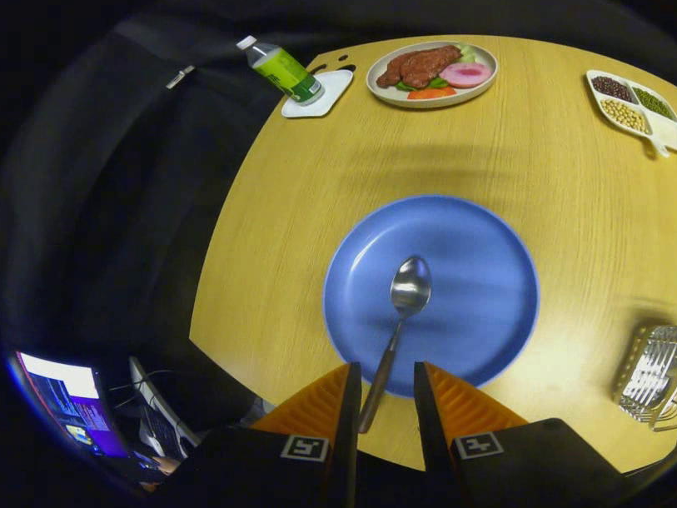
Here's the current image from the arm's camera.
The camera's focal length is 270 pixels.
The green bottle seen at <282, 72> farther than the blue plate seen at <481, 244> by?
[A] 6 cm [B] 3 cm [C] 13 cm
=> [C]
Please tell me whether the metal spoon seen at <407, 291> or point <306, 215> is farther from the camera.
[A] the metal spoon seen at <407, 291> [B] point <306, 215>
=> [B]
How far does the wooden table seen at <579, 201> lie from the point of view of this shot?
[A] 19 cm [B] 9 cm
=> [A]
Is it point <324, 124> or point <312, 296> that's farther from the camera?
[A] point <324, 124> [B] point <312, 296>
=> [A]
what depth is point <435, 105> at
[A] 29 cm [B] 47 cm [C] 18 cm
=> [A]
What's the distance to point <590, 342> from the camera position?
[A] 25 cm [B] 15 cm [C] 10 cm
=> [B]
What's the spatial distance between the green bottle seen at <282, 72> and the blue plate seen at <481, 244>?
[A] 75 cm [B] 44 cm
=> [B]
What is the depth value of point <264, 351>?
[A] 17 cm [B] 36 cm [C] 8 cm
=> [B]
